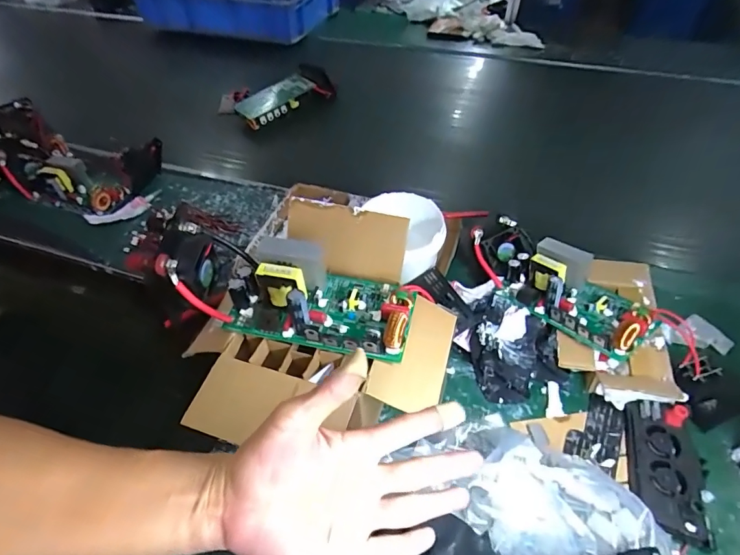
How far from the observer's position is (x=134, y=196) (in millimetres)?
830

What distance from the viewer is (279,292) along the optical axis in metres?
0.44

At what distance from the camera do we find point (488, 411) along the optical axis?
1.729ft

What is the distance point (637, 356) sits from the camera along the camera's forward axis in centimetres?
53.0

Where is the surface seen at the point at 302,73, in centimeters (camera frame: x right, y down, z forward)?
(-17.8, -53.5, 113.9)

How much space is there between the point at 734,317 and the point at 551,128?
38.27 inches

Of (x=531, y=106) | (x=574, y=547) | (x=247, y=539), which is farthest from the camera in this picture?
(x=531, y=106)

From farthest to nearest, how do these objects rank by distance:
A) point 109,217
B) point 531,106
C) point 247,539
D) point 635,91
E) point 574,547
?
point 531,106 > point 635,91 > point 109,217 > point 574,547 > point 247,539

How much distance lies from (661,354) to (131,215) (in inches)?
34.49

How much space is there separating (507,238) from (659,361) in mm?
247

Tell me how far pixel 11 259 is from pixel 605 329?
1.33 m

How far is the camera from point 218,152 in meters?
1.87

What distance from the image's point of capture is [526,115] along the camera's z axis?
136.1cm

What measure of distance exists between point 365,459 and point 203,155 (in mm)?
1893

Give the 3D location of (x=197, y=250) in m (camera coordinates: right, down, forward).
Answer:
(-0.175, -0.027, 0.440)

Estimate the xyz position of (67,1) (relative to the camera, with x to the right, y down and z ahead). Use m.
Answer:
(-1.391, -1.269, 1.999)

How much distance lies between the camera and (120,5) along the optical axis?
187.6cm

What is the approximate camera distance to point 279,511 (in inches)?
10.38

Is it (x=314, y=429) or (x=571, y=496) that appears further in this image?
(x=571, y=496)

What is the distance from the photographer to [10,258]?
1.11 metres

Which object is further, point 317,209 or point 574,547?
point 317,209

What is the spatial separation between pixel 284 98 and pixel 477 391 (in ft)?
2.98

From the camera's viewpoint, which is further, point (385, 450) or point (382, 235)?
point (382, 235)
